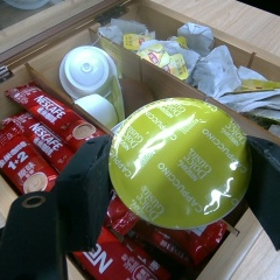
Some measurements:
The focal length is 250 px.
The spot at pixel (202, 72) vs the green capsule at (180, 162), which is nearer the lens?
the green capsule at (180, 162)
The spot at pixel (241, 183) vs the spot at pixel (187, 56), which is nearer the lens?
the spot at pixel (241, 183)
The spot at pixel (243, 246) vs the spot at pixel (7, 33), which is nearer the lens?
the spot at pixel (243, 246)
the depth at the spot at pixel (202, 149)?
roughly 83mm
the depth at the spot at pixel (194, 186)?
roughly 78mm
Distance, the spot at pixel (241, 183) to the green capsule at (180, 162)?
roughly 21mm
